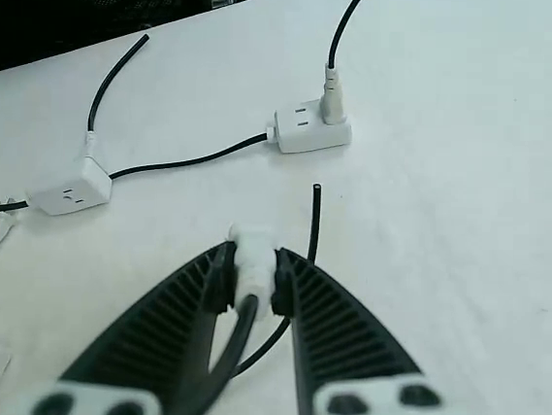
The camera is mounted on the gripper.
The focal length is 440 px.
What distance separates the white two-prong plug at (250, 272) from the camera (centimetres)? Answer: 12.2 cm
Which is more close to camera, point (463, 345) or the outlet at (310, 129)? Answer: point (463, 345)
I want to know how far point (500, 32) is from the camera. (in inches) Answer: 12.3 in
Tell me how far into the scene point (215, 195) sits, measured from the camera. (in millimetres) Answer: 292 mm
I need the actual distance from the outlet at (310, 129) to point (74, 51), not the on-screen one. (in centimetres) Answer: 26.0 cm
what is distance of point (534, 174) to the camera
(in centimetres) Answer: 25.6 cm
